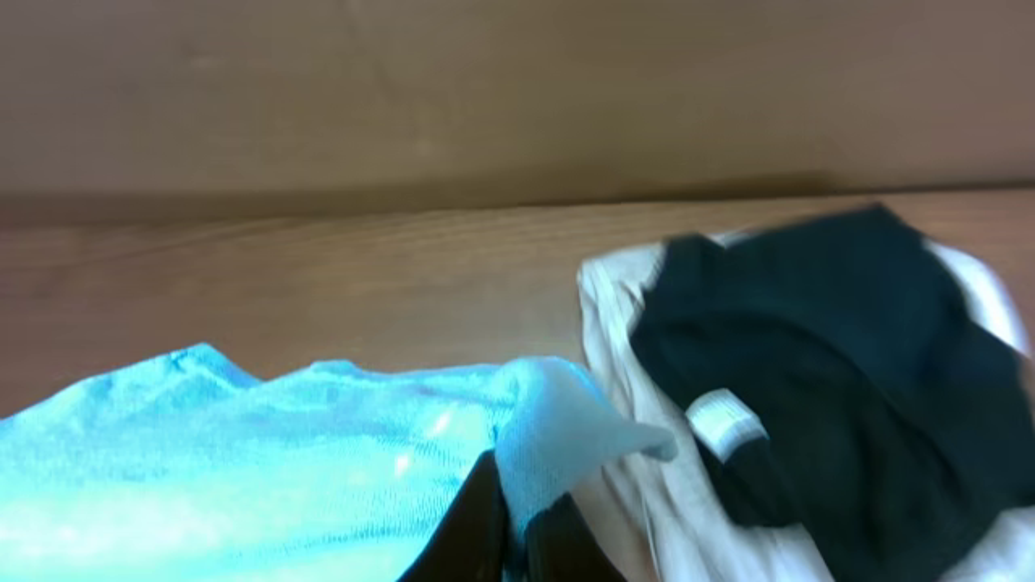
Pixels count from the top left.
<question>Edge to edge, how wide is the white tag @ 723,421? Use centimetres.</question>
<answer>Maybe 3.2 centimetres.</answer>
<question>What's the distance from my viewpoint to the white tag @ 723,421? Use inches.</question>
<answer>Roughly 11.1 inches from the viewpoint.</answer>
